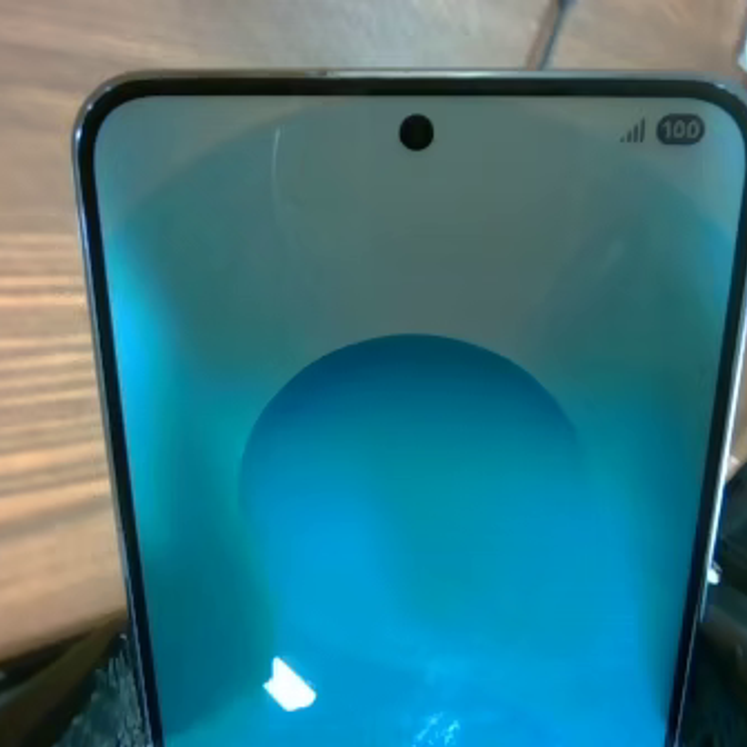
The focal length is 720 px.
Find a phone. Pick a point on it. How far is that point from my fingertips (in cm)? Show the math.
Where the fingertips would meet: at (405, 656), depth: about 9.5 cm
Phone: at (419, 263), depth: about 7.8 cm
Ahead = object depth - fingertip depth = 7.8 - 9.5 = -1.7 cm
Right of the fingertips: about 0.2 cm
Down from the fingertips: about -4.9 cm
Distance = sqrt(ahead^2 + right^2 + down^2) = sqrt((-1.7)^2 + 0.2^2 + (-4.9)^2) = 5.2 cm
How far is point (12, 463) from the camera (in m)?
0.29
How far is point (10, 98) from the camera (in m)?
0.21
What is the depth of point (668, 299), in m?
0.08
